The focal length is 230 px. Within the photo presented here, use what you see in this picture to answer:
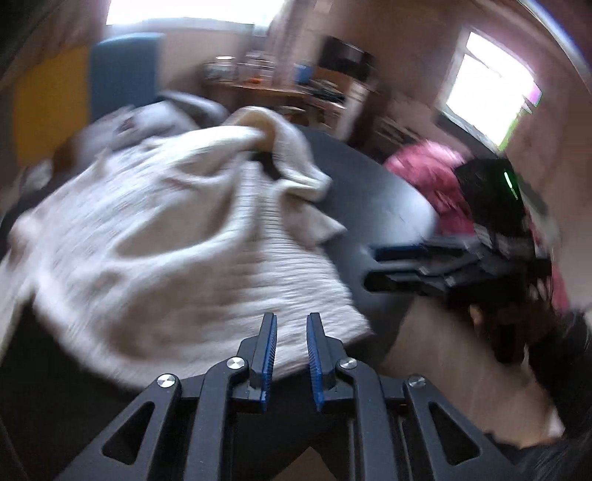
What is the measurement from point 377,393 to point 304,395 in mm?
110

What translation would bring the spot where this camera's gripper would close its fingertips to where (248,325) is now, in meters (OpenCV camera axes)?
(-0.033, 0.017, 0.039)

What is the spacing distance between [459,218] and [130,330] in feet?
3.27

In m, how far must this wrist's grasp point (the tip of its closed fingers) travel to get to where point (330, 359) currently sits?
0.05

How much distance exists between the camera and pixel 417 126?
2188mm

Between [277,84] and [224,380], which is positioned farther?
[277,84]

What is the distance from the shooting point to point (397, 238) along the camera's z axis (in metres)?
0.32

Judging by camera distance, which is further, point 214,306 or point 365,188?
point 365,188

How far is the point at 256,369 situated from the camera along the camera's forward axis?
76 mm

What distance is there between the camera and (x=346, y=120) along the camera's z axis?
205.1cm

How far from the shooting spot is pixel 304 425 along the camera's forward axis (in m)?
0.14

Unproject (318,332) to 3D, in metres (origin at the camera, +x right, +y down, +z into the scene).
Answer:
(0.012, 0.034, 0.101)

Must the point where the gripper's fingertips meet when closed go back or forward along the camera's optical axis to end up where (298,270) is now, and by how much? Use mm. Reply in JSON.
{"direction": "forward", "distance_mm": 89}

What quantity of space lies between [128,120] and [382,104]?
9.160ft

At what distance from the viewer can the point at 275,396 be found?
146mm

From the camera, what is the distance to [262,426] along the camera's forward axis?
0.13 meters

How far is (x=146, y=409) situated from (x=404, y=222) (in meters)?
0.41

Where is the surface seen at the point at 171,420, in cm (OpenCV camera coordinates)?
(-3.7, 4.9, 5.0)

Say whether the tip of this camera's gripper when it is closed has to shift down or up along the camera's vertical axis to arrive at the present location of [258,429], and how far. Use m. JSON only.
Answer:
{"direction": "down", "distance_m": 0.086}

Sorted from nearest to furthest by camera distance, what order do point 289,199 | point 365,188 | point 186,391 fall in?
point 186,391 < point 289,199 < point 365,188

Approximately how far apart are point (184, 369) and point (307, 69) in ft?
7.53

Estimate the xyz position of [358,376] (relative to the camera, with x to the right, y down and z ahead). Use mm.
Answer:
(24, 42, 71)

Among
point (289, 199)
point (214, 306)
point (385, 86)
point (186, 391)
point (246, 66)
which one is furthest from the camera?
point (385, 86)

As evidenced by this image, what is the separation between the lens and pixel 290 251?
0.23 m

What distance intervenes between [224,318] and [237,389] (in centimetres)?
10.4

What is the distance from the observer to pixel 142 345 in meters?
0.13

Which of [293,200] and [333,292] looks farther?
[293,200]
